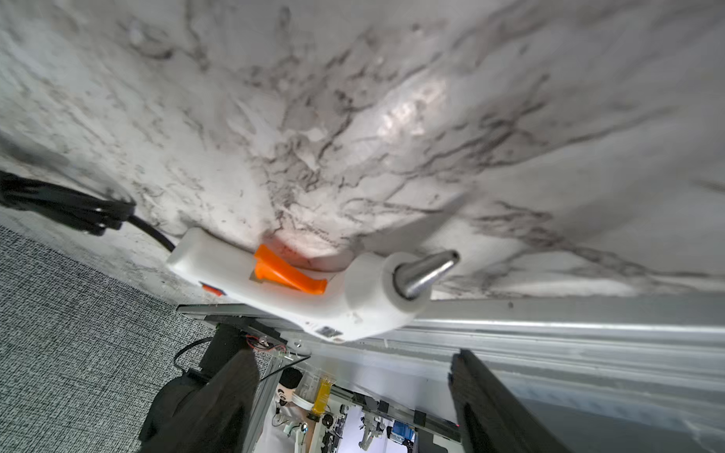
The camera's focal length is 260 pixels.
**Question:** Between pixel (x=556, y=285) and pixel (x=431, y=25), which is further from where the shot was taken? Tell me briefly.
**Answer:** Looks like pixel (x=556, y=285).

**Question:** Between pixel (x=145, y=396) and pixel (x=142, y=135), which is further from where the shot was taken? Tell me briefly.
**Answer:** Looks like pixel (x=145, y=396).

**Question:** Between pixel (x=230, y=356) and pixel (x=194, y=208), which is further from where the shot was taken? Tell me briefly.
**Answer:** Looks like pixel (x=230, y=356).

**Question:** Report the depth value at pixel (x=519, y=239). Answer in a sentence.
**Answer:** The depth is 73 mm.

